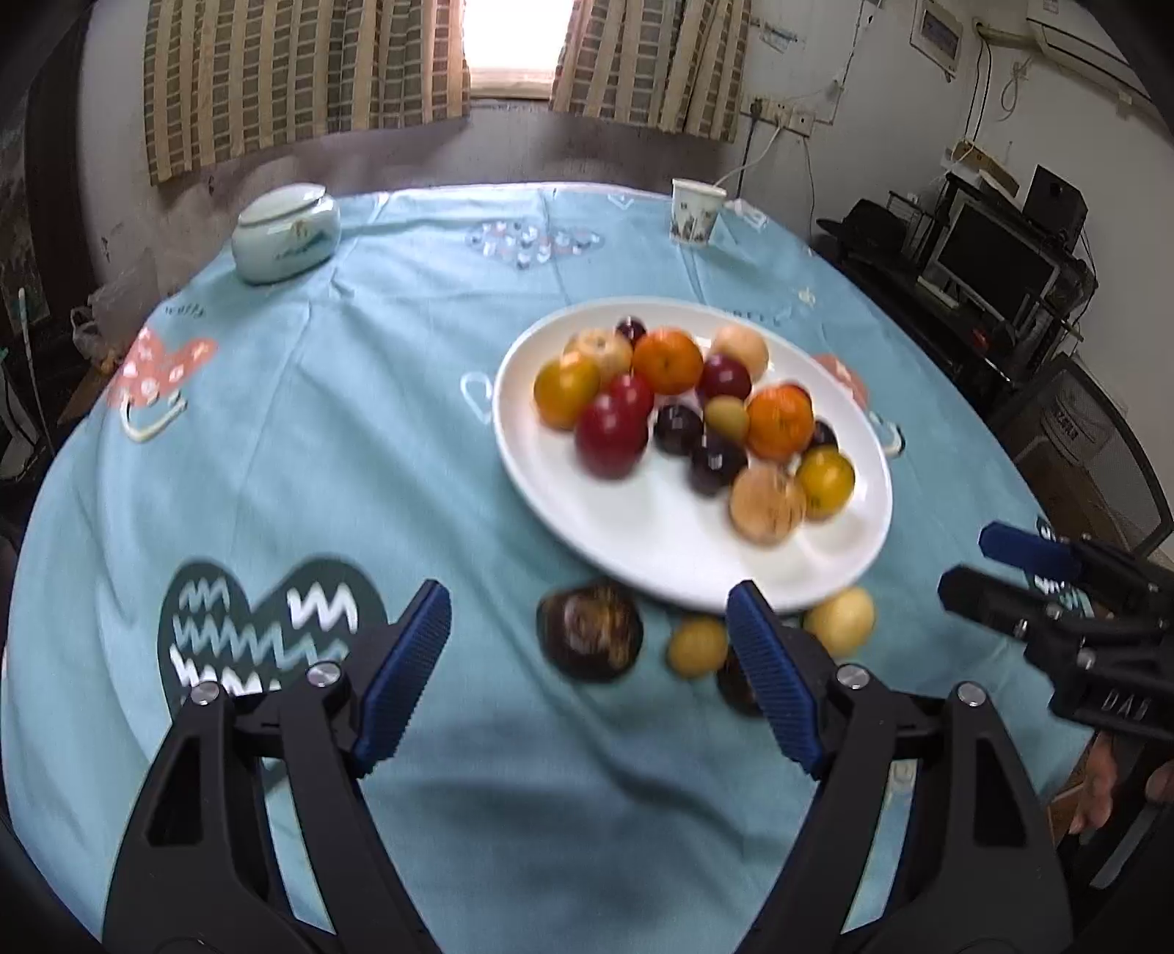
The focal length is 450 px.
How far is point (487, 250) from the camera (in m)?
0.450
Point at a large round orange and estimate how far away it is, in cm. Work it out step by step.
Location: (666, 359)
Edge pixels: (632, 361), (703, 361)
Apparent size = 703 - 632 = 71 px
Real size ~ 4.4 cm
Distance = focal length * real size / apparent size = 450 * 4.4 / 71 = 27.9 cm
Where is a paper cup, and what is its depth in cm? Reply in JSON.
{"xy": [698, 203], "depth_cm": 48.3}
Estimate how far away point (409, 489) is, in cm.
23.2
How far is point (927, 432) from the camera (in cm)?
33.1
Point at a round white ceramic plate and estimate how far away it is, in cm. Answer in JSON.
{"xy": [670, 541], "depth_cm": 22.8}
